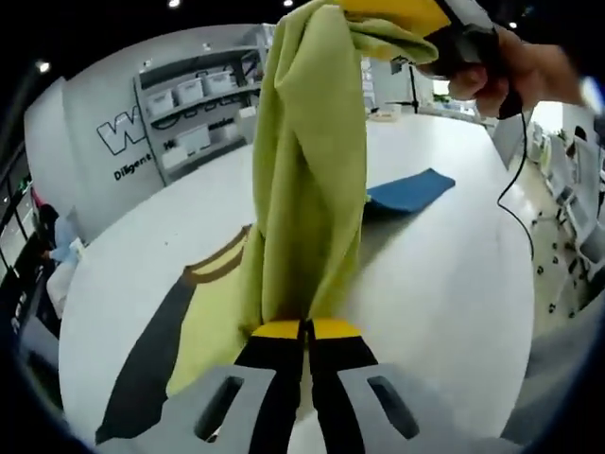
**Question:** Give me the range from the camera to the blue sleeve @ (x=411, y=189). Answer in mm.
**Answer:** About 350mm

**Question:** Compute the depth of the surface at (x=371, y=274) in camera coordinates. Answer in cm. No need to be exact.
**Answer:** About 22cm

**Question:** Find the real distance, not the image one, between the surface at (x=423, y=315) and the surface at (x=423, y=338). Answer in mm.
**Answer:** About 25mm

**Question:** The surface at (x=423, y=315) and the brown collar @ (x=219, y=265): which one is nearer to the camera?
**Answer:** The surface at (x=423, y=315)

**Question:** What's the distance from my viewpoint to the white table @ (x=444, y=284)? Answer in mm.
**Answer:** About 181mm

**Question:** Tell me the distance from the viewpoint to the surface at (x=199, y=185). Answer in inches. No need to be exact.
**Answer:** About 25in

